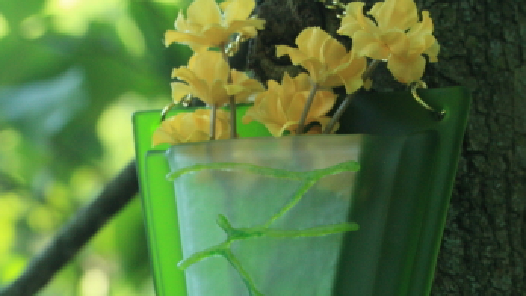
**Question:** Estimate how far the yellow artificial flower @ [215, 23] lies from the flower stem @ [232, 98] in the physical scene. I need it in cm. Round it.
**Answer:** 3 cm.

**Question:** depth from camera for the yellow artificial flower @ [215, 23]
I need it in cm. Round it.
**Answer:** 46 cm.

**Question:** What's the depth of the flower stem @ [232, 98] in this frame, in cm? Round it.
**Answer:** 46 cm.

